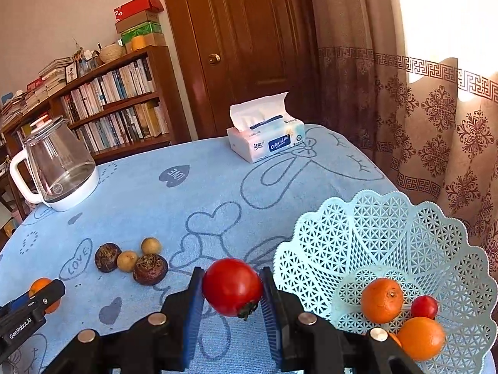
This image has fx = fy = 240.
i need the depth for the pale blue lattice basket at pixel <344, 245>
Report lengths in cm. The depth is 22.3 cm.
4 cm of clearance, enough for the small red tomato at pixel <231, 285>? yes
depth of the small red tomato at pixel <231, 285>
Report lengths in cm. 10.2 cm or so.
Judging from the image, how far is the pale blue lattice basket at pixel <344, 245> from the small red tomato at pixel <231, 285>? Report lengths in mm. roughly 169 mm
